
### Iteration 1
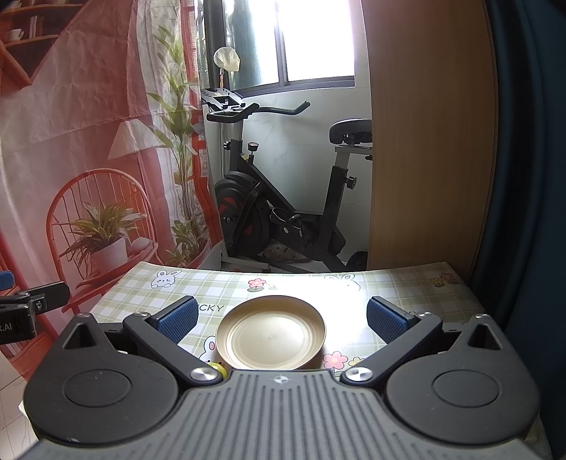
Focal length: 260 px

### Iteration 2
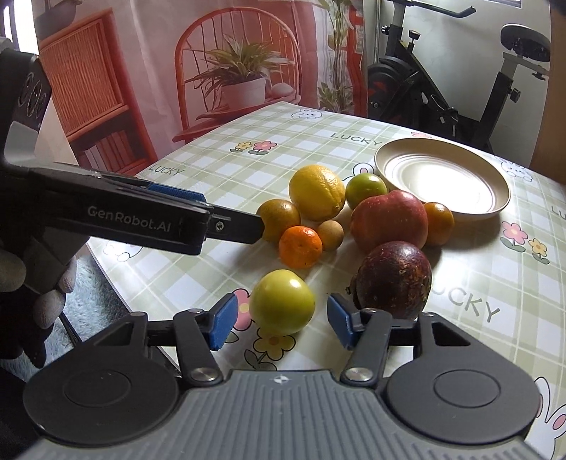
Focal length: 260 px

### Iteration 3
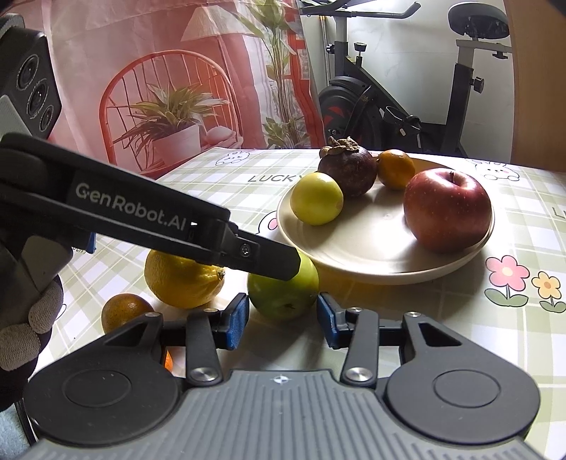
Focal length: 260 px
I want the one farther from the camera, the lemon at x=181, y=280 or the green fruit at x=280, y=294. The lemon.
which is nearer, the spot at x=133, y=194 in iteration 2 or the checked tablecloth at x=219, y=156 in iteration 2 The spot at x=133, y=194 in iteration 2 is closer to the camera.
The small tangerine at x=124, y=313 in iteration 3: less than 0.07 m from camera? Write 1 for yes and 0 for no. 0
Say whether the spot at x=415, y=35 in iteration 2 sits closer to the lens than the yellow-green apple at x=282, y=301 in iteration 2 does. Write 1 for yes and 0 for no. 0
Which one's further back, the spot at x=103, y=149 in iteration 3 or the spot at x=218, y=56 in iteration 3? The spot at x=218, y=56 in iteration 3 sits farther back.
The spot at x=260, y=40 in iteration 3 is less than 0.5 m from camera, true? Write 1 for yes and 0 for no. 0
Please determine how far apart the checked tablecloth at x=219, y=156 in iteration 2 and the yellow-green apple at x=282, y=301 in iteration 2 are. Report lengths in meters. Roughly 0.357 m in a straight line.
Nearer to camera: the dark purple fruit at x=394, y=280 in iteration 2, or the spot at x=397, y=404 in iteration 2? That would be the spot at x=397, y=404 in iteration 2.
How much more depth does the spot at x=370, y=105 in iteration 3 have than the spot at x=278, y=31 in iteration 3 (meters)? My estimate is 0.174 m.
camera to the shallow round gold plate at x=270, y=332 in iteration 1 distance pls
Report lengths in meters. I'd say 0.466 m.
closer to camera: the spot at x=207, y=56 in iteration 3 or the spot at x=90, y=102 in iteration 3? The spot at x=90, y=102 in iteration 3 is closer to the camera.
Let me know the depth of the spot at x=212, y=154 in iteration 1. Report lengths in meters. 1.537 m.
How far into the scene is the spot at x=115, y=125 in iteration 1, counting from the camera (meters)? The spot at x=115, y=125 in iteration 1 sits about 0.706 m away.
